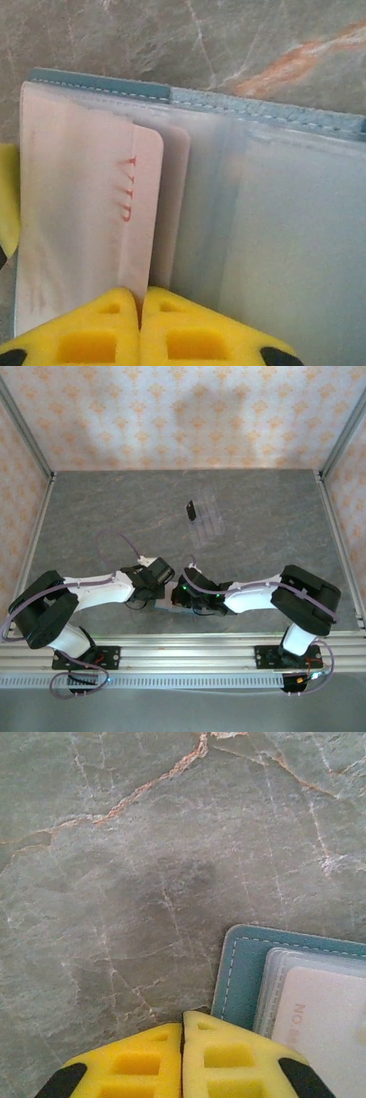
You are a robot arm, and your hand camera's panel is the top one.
[INFO] estimated depth of pixel x=21, y=221: 119 mm.
[INFO] depth at the teal card holder at x=98, y=84: 107 mm.
[INFO] Distance (pixel x=230, y=2, pixel x=33, y=35): 73 mm.
